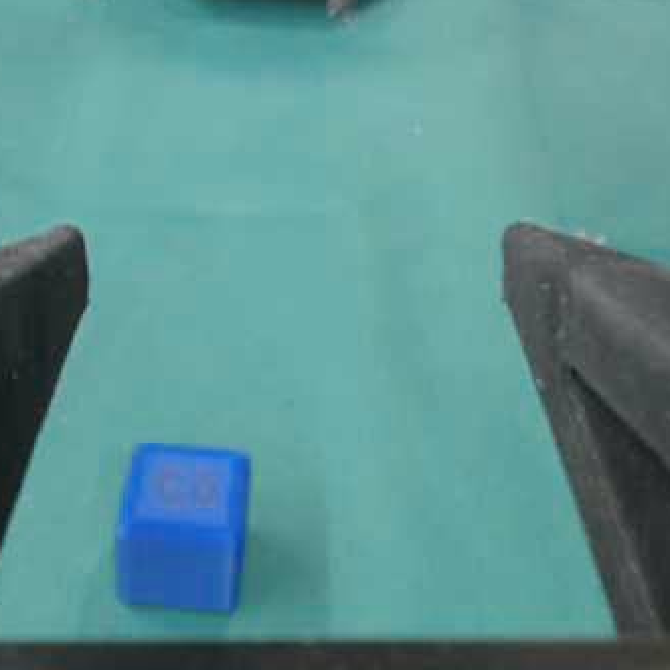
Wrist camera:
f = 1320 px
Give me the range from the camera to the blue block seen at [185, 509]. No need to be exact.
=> 0.41 metres
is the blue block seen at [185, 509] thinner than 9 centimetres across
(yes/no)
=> yes
